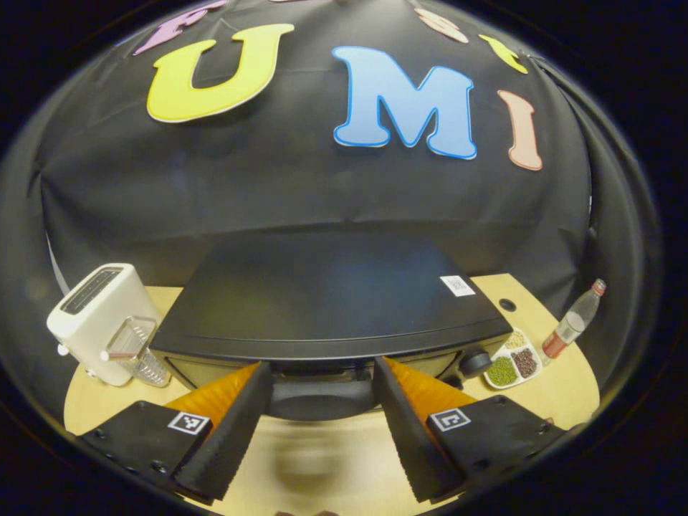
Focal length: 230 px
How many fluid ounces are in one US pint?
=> 16 fluid ounces
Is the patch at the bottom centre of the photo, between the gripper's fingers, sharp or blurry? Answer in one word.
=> Blurry
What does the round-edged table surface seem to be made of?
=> It seems to be made of light wood or a wood-look board.
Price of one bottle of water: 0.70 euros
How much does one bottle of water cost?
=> 0.70 euros
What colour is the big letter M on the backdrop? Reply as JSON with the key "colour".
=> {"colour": "blue"}
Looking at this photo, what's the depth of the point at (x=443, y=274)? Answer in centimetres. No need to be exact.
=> 25
